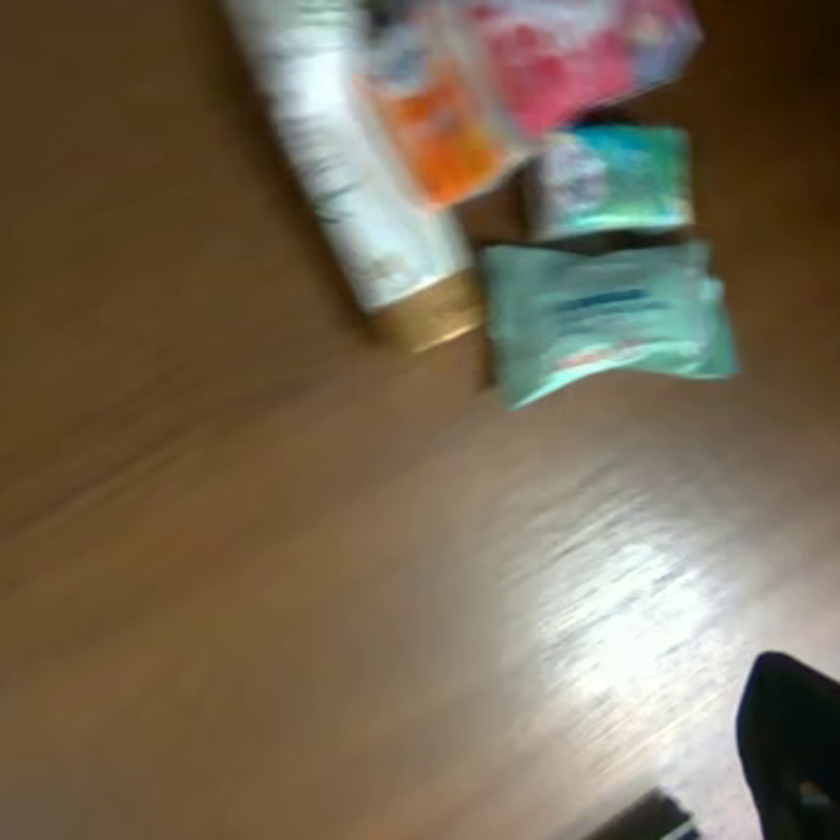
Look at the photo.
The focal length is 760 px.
Check the distance from my fingertips to the teal packet at [619, 311].
13 inches

